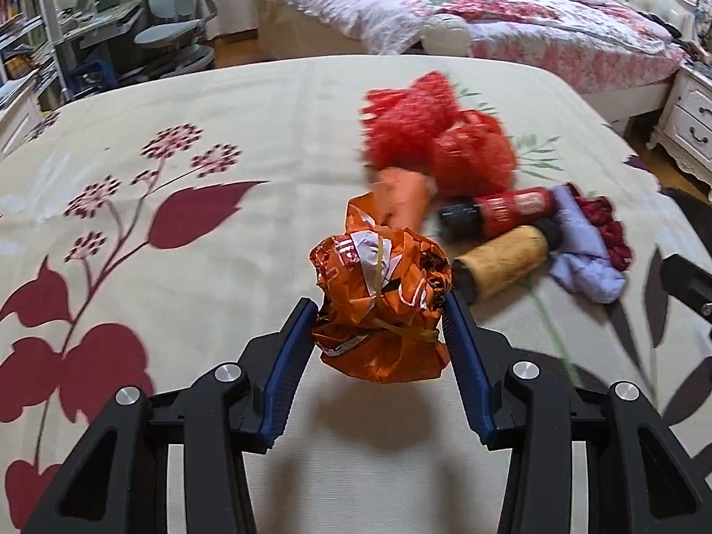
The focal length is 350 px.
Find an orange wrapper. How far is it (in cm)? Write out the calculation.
Location: (385, 281)
Edge pixels: (323, 290), (450, 285)
Size in the image = √((450 - 323)² + (290 - 285)²) = 127 px
Physical size ≈ 4.0 cm
Distance = focal length · physical size / size in the image = 350 · 4.0 / 127 = 11.0 cm
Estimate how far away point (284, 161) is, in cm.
24.0
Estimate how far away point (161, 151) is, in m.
0.252
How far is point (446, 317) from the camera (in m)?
0.105
